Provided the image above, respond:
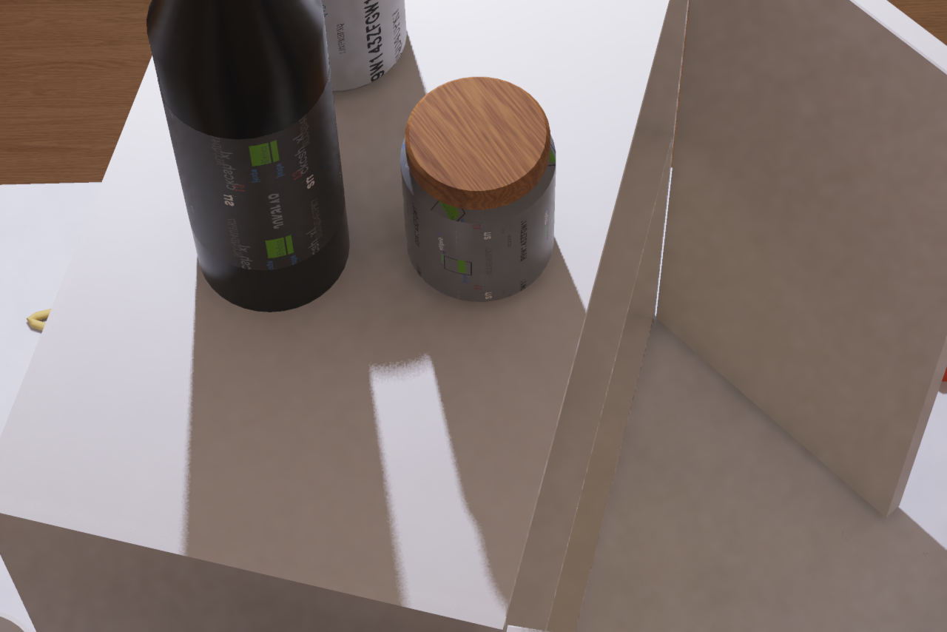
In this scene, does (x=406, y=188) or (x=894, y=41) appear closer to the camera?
(x=406, y=188)

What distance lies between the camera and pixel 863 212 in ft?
4.440

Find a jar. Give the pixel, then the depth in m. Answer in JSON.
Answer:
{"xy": [479, 189], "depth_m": 1.051}

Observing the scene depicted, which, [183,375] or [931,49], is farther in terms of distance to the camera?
[931,49]

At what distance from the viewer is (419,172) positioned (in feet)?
3.471

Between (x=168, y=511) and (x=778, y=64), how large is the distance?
0.462m

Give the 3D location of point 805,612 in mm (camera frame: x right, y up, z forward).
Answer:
(224, -200, 1561)

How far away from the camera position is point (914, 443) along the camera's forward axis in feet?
4.923

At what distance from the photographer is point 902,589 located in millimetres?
1568

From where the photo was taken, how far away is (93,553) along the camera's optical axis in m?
1.095

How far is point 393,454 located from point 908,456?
53.3cm

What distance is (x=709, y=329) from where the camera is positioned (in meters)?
1.616

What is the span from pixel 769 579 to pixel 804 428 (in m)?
0.109

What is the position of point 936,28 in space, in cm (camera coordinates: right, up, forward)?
(58.5, 36.3, 291.8)

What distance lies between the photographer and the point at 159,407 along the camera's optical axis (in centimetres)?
110.7

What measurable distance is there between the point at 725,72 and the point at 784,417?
0.329 m

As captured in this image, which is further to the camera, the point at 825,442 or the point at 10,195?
the point at 10,195

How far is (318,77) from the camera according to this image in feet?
3.288
